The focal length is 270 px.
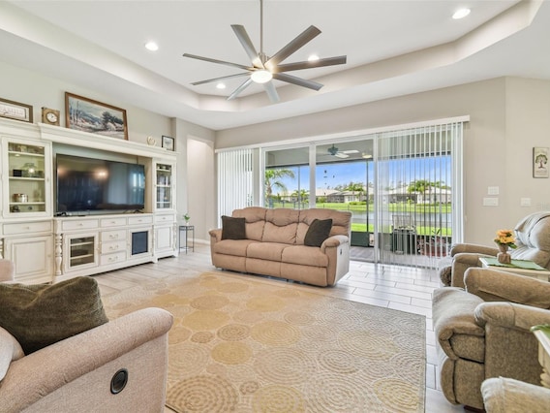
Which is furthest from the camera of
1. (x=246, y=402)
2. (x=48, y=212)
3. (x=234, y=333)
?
(x=48, y=212)

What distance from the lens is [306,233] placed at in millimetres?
4089

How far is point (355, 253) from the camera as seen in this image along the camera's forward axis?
19.1 feet

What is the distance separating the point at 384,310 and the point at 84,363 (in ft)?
9.02

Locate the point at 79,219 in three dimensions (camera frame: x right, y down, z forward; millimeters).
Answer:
(-2823, 189, 3693)

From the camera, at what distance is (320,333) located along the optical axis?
7.78 feet

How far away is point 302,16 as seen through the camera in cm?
305

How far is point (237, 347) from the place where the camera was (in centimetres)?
211

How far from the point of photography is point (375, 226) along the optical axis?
497 centimetres

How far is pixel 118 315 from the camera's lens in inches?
102

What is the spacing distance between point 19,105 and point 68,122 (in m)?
0.60

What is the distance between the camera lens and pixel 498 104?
407 cm

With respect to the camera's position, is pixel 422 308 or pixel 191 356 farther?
pixel 422 308

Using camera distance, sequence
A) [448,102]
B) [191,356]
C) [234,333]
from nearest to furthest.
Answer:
[191,356] < [234,333] < [448,102]

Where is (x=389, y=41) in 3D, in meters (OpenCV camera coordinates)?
(1.49, -2.16, 3.56)

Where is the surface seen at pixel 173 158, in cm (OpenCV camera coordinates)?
(-204, -96, 523)

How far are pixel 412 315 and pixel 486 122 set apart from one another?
324cm

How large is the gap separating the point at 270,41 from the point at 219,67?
1031 mm

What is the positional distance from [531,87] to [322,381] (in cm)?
494

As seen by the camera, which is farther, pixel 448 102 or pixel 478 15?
pixel 448 102

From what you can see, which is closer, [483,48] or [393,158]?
[483,48]

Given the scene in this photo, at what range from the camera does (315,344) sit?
2.18 metres

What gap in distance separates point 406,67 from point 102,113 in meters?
4.87
